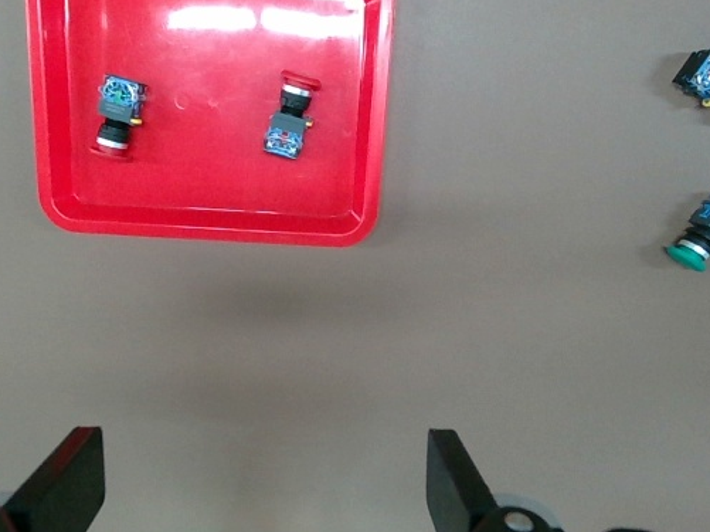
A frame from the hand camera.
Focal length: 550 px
Query: What 3D move, in the hand's own frame, puts the fingertips on the red tray seen at (x=204, y=27)?
Result: left: 8.3 cm; up: 22.5 cm; forward: 37.7 cm
